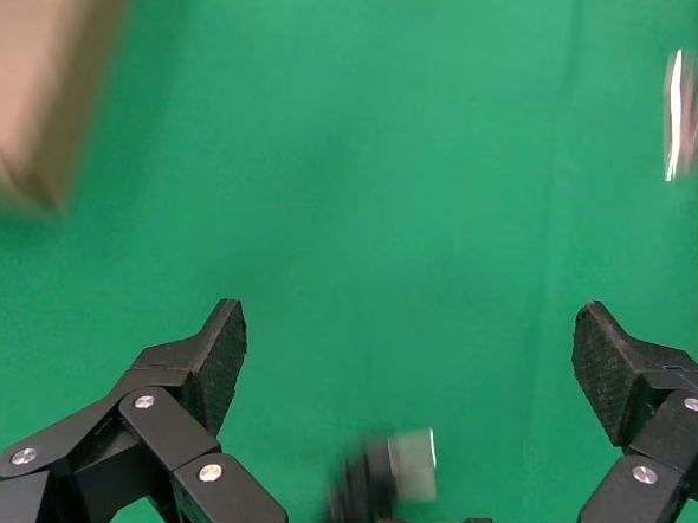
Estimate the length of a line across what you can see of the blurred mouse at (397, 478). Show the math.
Real size ≈ 5.3 cm
Edges: (337, 481), (435, 477)
Size in pixels = √((435 - 337)² + (481 - 477)²) = 98 px
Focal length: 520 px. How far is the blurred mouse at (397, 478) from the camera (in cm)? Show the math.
Depth = focal length · real size / size in pixels = 520 · 5.3 / 98 = 28.1 cm
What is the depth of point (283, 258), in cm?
29.7
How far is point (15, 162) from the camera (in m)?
0.258
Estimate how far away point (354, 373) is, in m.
0.288
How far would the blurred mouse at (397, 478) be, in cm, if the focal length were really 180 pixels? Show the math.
Depth = focal length · real size / size in pixels = 180 · 5.3 / 98 = 9.7 cm
